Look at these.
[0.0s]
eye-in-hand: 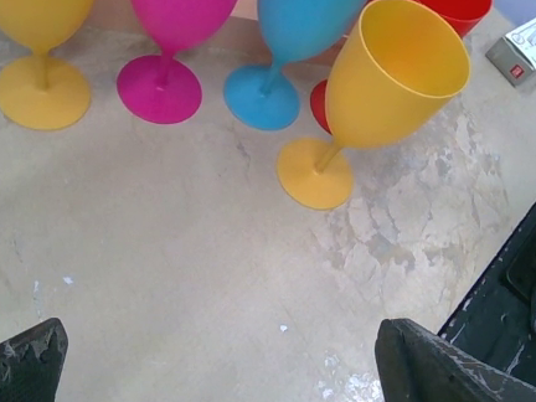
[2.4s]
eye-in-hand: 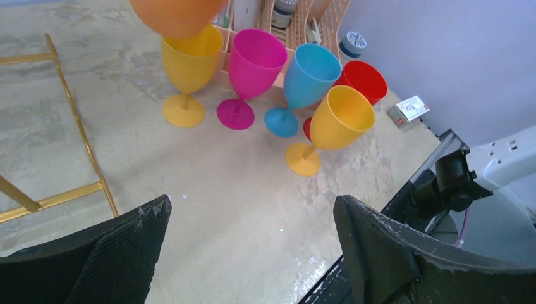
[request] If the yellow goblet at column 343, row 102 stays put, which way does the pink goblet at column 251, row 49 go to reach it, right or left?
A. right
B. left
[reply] A.
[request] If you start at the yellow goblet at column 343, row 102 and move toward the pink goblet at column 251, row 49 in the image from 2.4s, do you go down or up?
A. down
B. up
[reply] B.
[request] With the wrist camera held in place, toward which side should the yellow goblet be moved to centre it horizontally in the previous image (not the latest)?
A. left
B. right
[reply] A.
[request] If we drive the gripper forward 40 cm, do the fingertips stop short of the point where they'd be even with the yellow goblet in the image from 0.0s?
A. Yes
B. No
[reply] B.
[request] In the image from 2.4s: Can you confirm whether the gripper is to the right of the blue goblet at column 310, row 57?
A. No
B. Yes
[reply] A.
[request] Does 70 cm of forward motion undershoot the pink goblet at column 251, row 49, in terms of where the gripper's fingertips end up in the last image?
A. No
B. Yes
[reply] A.
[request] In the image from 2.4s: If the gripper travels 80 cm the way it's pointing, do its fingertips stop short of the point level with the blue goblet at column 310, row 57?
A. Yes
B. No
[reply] B.
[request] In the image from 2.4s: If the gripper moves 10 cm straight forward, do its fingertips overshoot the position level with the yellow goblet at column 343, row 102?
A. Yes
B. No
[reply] B.
